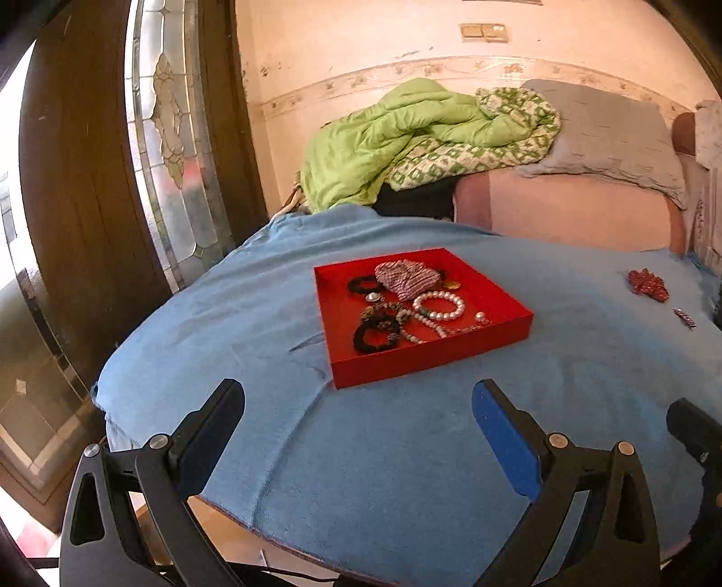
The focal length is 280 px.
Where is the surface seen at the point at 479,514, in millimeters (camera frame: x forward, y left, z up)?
(137, -84, -148)

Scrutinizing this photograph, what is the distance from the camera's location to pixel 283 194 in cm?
125.5

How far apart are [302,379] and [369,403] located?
0.078 metres

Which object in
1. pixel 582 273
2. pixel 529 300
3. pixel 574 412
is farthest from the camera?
pixel 582 273

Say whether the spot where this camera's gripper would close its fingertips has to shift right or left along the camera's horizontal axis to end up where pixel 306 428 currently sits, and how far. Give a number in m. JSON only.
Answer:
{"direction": "left", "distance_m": 0.046}

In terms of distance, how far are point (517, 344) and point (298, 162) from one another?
1185mm

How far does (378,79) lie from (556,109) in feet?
2.163

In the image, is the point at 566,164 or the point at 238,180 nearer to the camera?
the point at 566,164

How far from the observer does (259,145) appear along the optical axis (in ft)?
3.550

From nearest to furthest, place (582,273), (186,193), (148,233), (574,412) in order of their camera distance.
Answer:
(574,412) → (582,273) → (148,233) → (186,193)

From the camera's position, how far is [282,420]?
23.3cm

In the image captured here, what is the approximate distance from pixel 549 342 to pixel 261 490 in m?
0.342

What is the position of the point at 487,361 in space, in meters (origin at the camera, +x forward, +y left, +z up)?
(0.269, -0.137, -0.064)

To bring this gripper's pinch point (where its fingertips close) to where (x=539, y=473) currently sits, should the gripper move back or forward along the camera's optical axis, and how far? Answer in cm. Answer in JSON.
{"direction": "back", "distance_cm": 7.8}

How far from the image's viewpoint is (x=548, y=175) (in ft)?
1.853

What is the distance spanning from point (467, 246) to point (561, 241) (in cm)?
30.8

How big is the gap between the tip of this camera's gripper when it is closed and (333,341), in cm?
19.9

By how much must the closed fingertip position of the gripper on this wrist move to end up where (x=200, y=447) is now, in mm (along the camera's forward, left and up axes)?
(-65, 48, -10)

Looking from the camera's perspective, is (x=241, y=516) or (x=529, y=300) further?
(x=529, y=300)

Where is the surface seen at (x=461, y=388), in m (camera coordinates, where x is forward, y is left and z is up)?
(0.243, -0.098, -0.083)

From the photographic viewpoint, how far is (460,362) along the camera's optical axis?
275 mm

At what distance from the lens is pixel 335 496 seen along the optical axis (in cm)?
16.9

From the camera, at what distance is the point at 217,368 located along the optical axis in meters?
0.302

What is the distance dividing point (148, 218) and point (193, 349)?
696mm

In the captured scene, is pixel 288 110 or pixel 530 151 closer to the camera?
pixel 530 151

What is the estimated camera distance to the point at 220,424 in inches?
3.21

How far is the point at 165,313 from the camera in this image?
17.02 inches
